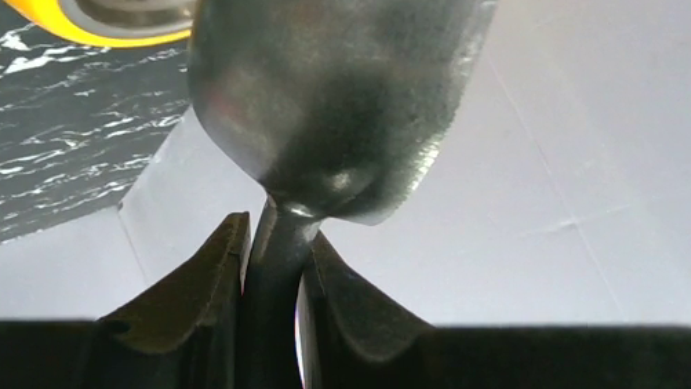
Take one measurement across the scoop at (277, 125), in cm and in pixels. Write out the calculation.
Physical size ≈ 4.7 cm
Edge pixels: (194, 103), (429, 168)
Apparent size = √((429 - 194)² + (168 - 103)²) = 244 px
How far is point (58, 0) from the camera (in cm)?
22.8
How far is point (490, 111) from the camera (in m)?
0.305
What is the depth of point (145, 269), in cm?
96.3
